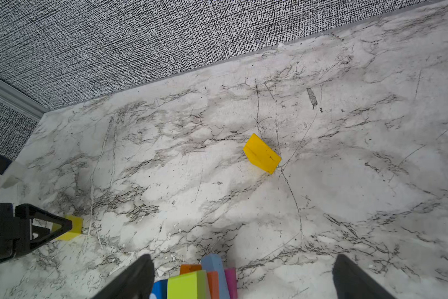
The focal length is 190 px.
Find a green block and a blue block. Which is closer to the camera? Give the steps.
Green block: pixel (186, 286), depth ≈ 16.1 cm
Blue block: pixel (212, 261), depth ≈ 20.9 cm
Depths: 16.1 < 20.9
Closer to the camera: green block
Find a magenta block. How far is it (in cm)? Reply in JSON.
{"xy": [230, 273], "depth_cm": 22.5}
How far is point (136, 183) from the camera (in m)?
0.35
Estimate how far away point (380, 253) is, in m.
0.20
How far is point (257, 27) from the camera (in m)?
0.41
